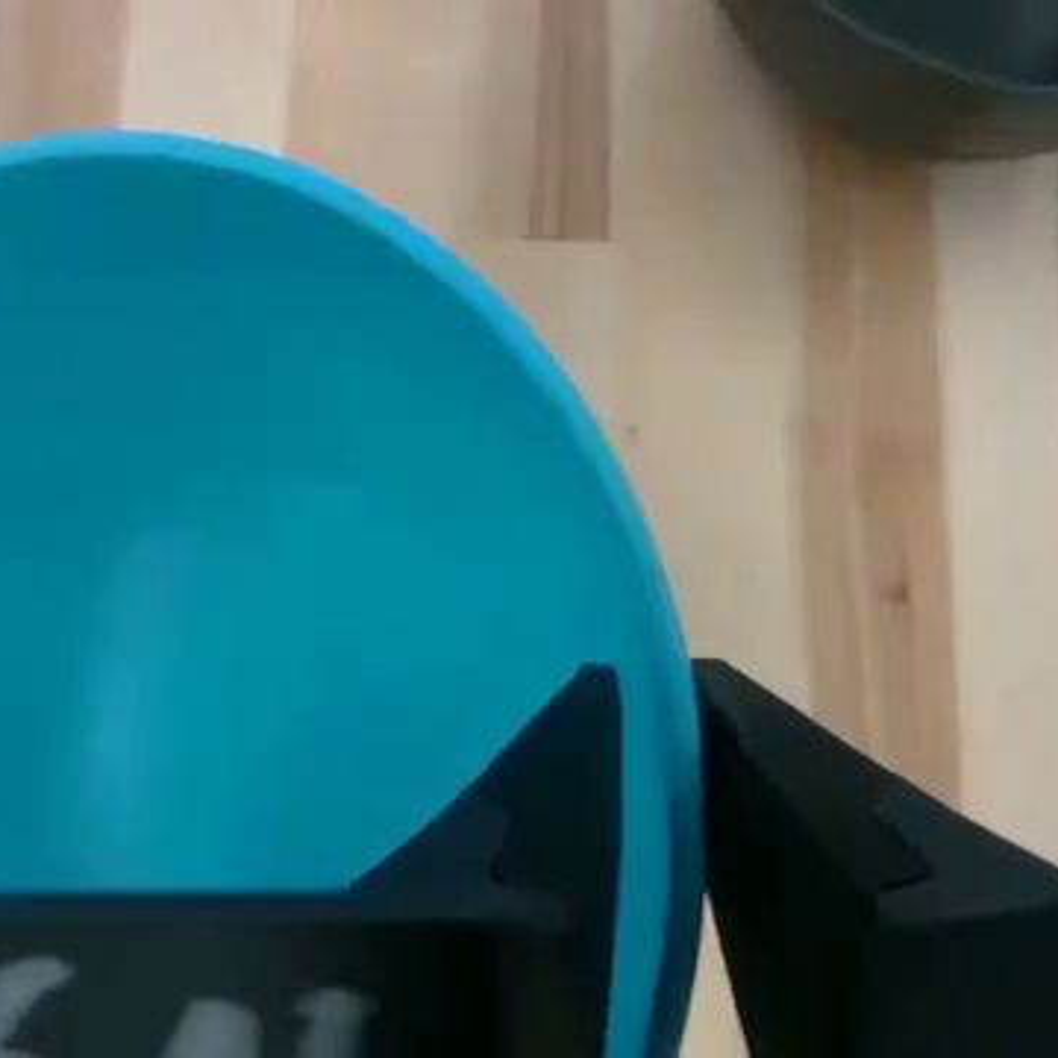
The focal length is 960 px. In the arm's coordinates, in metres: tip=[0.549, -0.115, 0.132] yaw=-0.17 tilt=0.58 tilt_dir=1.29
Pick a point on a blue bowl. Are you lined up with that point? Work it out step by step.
Blue bowl: at (127, 533)
Spot straight below the gripper: (565, 732)
Offset right in the image ≈ -0.075 m
Offset up in the image ≈ 0.028 m
Image right, in the arm's axes = (cos(yaw), sin(yaw)) = (cos(-0.17), sin(-0.17)) = (0.986, -0.169)
Image up, in the arm's axes = (-sin(yaw), cos(yaw)) = (0.169, 0.986)
Move = offset right * image right + offset up * image up = -0.075 * (0.986, -0.169) + 0.028 * (0.169, 0.986) = (-0.069, 0.040) m
Goal = tip + move = (0.549, -0.115) + (-0.069, 0.040) = (0.480, -0.075) m
Distance to move = sqrt((-0.069)^2 + 0.040^2) = 0.080 m
Lined up (within 0.02 m)? 0.080 >= 0.02, so no
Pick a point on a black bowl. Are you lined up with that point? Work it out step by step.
Black bowl: at (950, 77)
Spot straight below the gripper: (565, 732)
Offset right in the image ≈ 0.072 m
Offset up in the image ≈ 0.126 m
Image right, in the arm's axes = (cos(yaw), sin(yaw)) = (cos(-0.17), sin(-0.17)) = (0.986, -0.169)
Image up, in the arm's axes = (-sin(yaw), cos(yaw)) = (0.169, 0.986)
Move = offset right * image right + offset up * image up = 0.072 * (0.986, -0.169) + 0.126 * (0.169, 0.986) = (0.092, 0.112) m
Goal = tip + move = (0.549, -0.115) + (0.092, 0.112) = (0.641, -0.003) m
Distance to move = sqrt(0.092^2 + 0.112^2) = 0.145 m
Lined up (within 0.02 m)? 0.145 >= 0.02, so no
